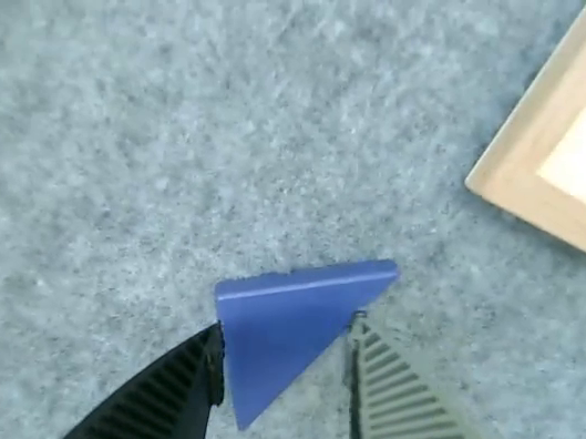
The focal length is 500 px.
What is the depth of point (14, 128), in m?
0.108
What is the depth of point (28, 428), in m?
0.148
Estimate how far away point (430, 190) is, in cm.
12.5
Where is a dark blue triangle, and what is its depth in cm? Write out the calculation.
Location: (285, 323)
Edge pixels: (249, 277), (322, 351)
Apparent size = √((322 - 249)² + (351 - 277)²) = 104 px
Physical size ≈ 2.8 cm
Depth = focal length · physical size / apparent size = 500 · 2.8 / 104 = 13.5 cm
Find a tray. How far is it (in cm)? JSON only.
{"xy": [530, 156], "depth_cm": 11.4}
